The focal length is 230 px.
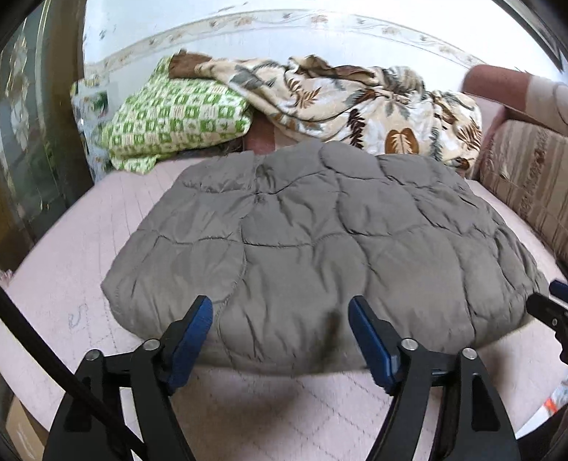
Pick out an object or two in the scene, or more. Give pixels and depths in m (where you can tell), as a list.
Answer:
- pink bed cover (81, 251)
- grey quilted padded garment (319, 244): 0.181 m
- dark glass cabinet (23, 141)

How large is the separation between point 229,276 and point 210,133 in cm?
49.7

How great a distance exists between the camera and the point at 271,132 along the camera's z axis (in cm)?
61.0

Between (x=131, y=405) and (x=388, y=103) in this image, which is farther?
(x=388, y=103)

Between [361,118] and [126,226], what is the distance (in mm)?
644

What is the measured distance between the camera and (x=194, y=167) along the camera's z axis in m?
0.311

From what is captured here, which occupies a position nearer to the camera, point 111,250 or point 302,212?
point 302,212

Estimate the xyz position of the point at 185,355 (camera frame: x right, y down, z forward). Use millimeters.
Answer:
(-38, 48, 71)

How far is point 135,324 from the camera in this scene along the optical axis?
0.462 feet

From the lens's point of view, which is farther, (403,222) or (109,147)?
(109,147)

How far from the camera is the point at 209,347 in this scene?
0.449 ft

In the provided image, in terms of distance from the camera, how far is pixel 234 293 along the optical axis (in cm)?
15.2

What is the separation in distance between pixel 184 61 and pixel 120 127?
31.3cm

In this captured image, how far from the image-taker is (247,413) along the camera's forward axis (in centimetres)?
14.0

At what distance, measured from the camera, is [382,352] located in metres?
0.066

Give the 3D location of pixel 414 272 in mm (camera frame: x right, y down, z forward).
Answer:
(99, 31, 150)

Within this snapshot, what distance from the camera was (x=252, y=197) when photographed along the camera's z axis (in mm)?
245

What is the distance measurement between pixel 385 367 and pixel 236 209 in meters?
0.201
